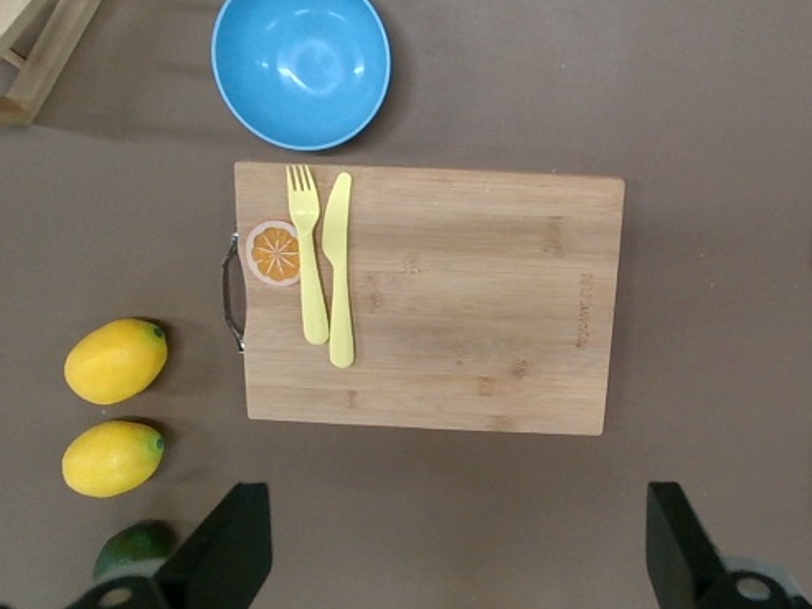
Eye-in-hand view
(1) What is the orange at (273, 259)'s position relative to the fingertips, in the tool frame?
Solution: Measured from the fingertips in the gripper frame, the orange at (273, 259) lies 7.3 inches to the left, 0.9 inches up and 15.3 inches forward.
